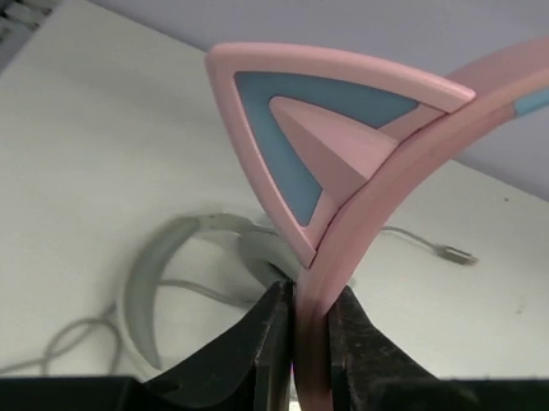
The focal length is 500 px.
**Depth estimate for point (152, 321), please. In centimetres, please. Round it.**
45 centimetres

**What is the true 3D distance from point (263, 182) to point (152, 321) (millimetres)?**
371 millimetres

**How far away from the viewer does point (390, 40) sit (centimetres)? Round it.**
56 centimetres

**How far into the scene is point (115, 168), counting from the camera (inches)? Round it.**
21 inches

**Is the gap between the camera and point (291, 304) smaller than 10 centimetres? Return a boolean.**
false

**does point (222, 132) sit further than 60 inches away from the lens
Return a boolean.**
false

